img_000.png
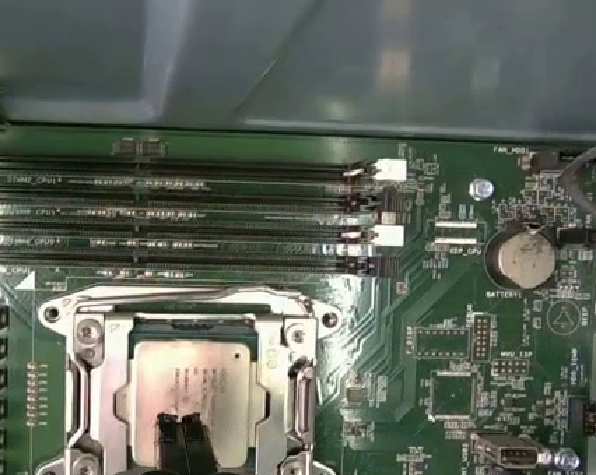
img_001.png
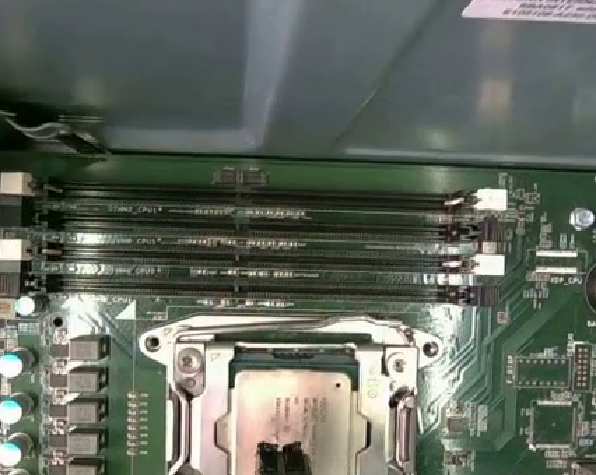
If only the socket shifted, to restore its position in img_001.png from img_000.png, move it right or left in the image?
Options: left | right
right
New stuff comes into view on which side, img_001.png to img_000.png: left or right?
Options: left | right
right
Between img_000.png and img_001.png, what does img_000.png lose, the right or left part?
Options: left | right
left
